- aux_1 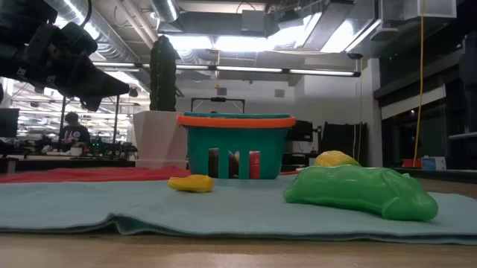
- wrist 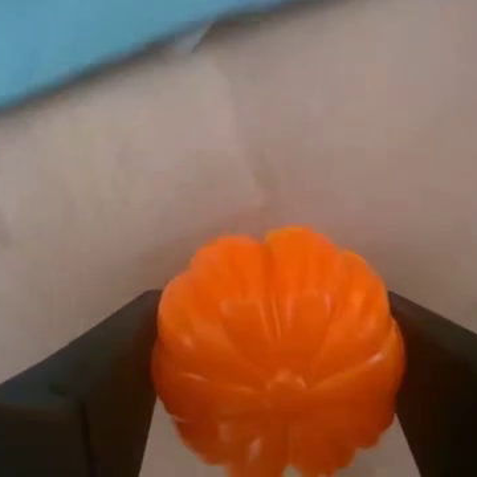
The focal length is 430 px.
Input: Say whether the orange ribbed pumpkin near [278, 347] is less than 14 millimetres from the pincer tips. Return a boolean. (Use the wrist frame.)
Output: False
